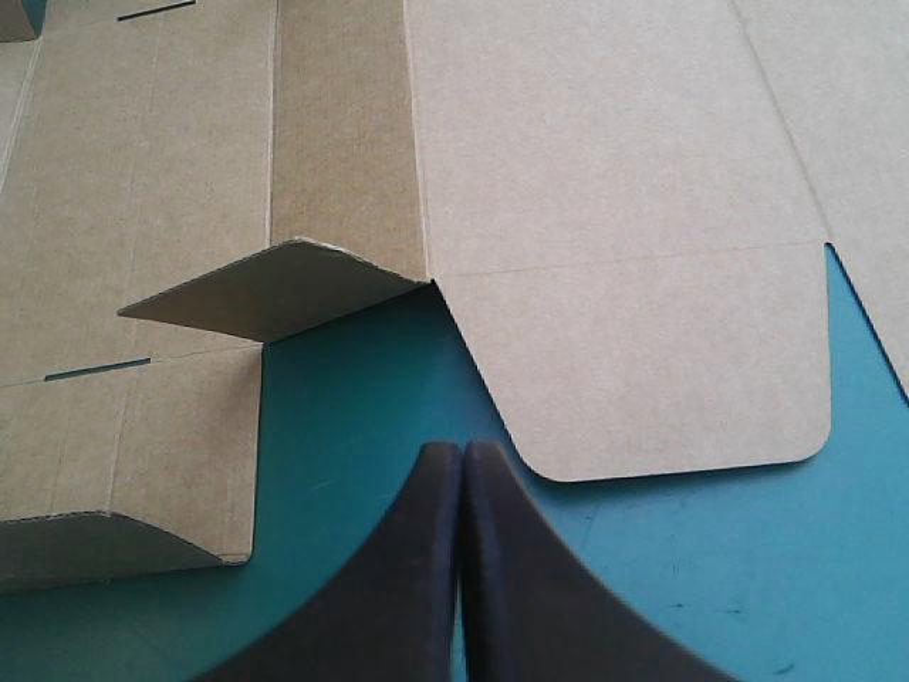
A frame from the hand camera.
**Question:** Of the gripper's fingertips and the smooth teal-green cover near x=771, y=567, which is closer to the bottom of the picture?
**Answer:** the smooth teal-green cover near x=771, y=567

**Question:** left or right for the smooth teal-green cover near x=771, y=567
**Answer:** right

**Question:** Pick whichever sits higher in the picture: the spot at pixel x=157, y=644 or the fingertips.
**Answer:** the fingertips

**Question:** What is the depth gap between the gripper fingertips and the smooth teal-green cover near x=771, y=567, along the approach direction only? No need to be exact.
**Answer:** 113 millimetres

